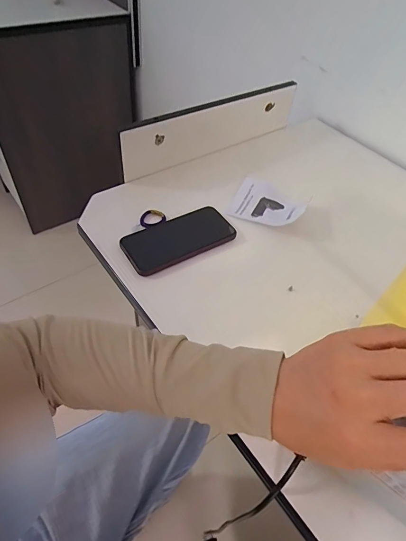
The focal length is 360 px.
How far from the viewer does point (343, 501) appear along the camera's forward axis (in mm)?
334

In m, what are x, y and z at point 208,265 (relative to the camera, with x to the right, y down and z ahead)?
(0.009, -0.008, 0.516)

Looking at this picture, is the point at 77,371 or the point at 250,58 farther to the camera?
the point at 250,58

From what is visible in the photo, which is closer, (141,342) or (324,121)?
(141,342)

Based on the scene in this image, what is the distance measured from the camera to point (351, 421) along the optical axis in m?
0.21

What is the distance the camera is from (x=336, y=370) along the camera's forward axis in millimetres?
224

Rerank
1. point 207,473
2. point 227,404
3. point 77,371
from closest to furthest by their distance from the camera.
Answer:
point 227,404
point 77,371
point 207,473

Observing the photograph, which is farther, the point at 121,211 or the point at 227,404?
the point at 121,211

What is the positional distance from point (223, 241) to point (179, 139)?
0.22m

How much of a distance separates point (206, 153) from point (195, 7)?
1.00 meters

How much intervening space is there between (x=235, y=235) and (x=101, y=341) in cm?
30.0

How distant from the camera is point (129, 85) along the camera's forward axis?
1.44 m

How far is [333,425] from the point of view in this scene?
0.702ft

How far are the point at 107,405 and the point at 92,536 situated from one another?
0.31 metres

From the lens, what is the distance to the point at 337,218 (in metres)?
0.58

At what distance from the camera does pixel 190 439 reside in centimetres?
62.1

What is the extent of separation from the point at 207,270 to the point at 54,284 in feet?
3.57

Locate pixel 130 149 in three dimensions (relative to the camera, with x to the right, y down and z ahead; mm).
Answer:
(-118, -197, 584)

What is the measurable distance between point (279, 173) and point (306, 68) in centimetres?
35.1

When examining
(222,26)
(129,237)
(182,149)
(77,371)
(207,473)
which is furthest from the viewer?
(222,26)

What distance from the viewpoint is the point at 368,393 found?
20.5 centimetres

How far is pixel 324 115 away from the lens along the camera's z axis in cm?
84.5

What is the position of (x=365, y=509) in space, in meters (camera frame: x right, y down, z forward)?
(0.151, 0.222, 0.331)
